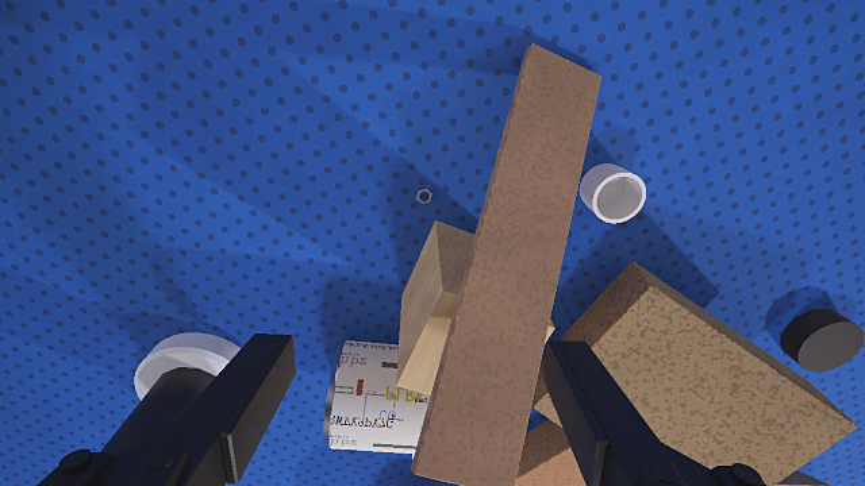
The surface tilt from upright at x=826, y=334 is 89°.
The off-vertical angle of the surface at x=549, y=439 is 0°.
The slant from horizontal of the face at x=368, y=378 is 61°.
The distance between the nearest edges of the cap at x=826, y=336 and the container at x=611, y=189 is 7.6 inches.
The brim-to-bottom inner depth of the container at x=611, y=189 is 0.8 inches.
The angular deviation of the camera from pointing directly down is 25°.
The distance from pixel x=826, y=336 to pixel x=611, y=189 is 8.6 inches.
